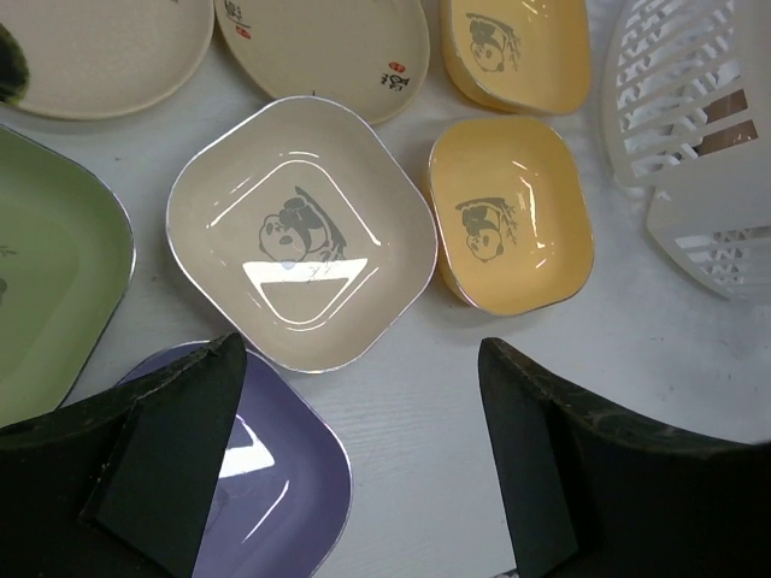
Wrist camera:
How wide is the cream square plate seen at x=298, y=225 from the gripper's point of view (centimeters)? Just the number.
14.7
How do the yellow plate seen at x=504, y=193 and the cream square plate seen at x=298, y=225 compare, which is closer to the camera?
cream square plate
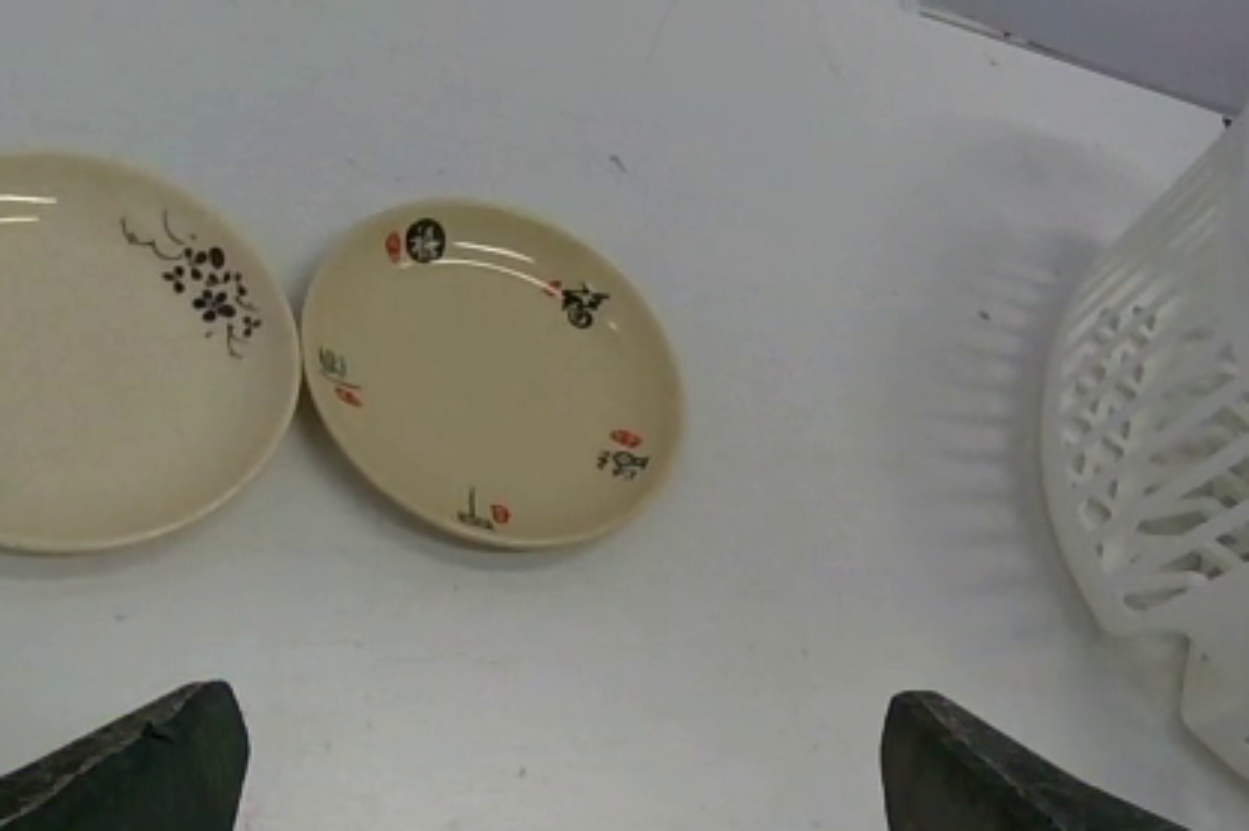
How wide is the tan plate seen at x=491, y=375 from the gripper's point of view (centimeters)? Just the number.
15.0
